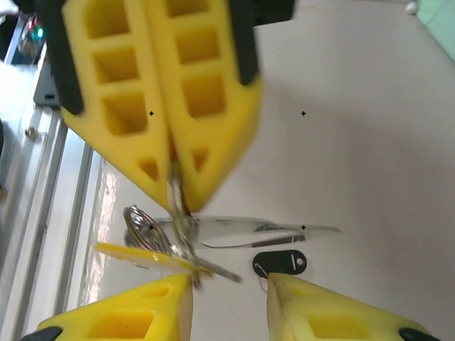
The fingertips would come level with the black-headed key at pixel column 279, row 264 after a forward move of 17 cm.
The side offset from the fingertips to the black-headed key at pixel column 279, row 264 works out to 4 cm right.
